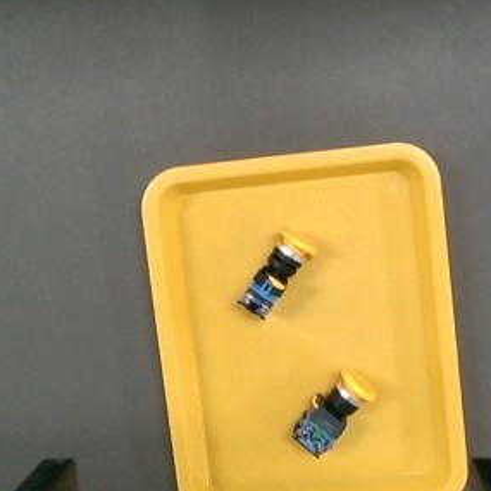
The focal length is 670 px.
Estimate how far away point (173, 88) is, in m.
0.614
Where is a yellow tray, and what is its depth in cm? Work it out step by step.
Position in the image: (366, 305)
Edges: (161, 353), (454, 321)
Span in the image = √((454 − 161)² + (353 − 321)²) = 295 px
Physical span ≈ 26.4 cm
Distance = focal length × physical span ÷ span in the image = 670 × 26.4 ÷ 295 = 60.0 cm
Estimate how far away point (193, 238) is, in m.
0.620
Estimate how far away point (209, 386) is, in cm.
63.2
